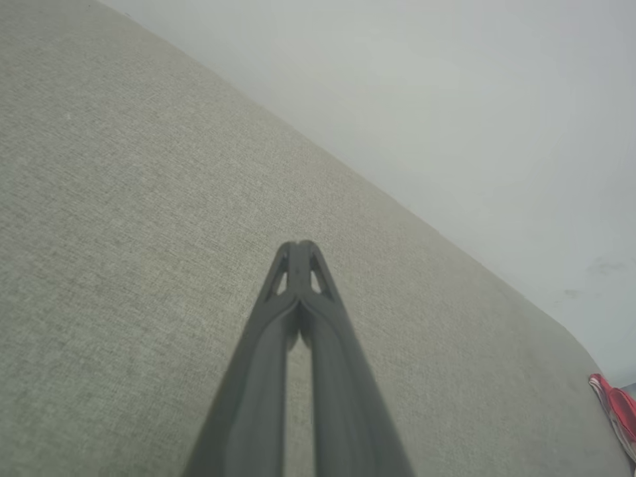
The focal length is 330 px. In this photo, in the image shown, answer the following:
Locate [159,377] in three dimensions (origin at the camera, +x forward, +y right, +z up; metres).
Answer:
(0.159, -0.078, -0.069)

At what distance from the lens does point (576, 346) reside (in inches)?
22.38

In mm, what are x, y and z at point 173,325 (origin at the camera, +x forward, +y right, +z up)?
(175, -79, -47)

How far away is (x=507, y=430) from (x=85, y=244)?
0.357 meters

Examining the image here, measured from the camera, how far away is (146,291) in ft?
0.580

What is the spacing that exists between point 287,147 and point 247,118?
0.187 feet

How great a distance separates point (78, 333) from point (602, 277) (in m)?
1.000

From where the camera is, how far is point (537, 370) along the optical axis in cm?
39.3

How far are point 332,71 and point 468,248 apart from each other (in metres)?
0.489

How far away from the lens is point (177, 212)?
0.219 m

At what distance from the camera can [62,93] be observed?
0.225m

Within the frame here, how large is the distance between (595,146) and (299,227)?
63.0 centimetres

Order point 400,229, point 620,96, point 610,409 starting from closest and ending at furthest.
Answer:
point 400,229, point 610,409, point 620,96

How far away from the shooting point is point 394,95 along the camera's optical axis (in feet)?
1.875

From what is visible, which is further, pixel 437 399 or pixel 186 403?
pixel 437 399

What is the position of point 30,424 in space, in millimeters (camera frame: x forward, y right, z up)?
(123, -115, -75)

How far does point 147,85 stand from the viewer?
29.2 cm

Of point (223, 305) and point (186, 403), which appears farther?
point (223, 305)

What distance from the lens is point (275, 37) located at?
0.533m

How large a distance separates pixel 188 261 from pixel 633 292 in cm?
103.4

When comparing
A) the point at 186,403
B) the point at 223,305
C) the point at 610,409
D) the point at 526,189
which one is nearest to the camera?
the point at 186,403

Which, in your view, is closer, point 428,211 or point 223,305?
point 223,305

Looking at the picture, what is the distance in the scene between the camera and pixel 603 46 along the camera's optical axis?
492 mm
